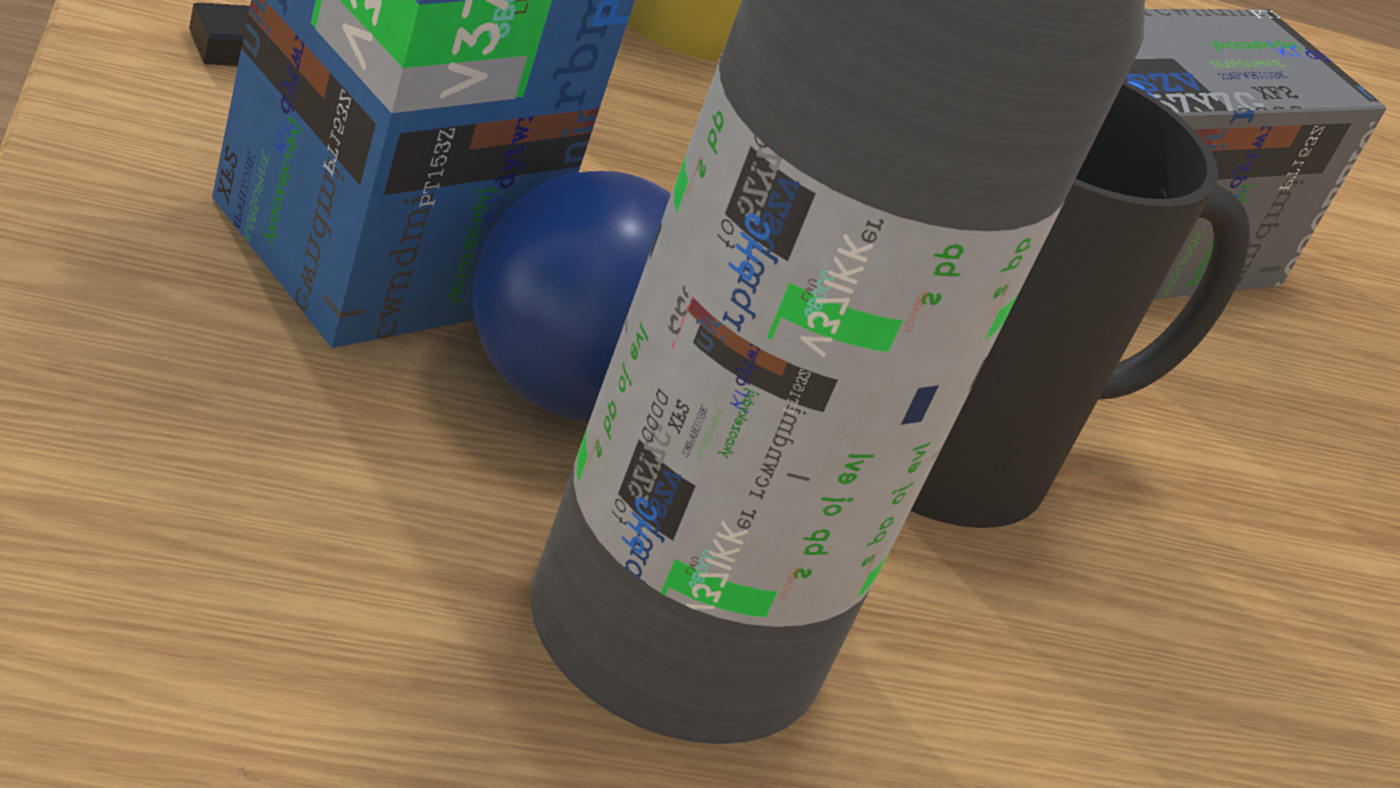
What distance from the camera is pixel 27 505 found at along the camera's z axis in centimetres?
47.1

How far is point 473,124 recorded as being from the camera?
524 millimetres

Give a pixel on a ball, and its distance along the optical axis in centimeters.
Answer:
(565, 284), 51.3 centimeters

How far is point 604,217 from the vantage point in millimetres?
519

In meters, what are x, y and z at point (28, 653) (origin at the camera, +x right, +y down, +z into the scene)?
(-0.143, 0.055, 0.438)

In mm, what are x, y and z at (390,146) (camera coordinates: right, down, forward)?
(-77, -62, 511)

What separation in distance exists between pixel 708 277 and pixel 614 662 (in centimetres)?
10.3

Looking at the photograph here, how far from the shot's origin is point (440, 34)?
1.628 ft

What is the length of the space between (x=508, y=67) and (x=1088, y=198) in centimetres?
14.9

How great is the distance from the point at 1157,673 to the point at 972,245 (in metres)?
0.198

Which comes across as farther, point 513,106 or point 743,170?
point 513,106

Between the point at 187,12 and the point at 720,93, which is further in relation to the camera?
the point at 187,12

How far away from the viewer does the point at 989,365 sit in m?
0.540

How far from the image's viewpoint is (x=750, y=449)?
0.426m

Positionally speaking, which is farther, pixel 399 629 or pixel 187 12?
pixel 187 12

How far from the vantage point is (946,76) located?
0.371 metres

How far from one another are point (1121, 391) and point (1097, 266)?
0.091 metres

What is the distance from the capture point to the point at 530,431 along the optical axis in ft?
1.796
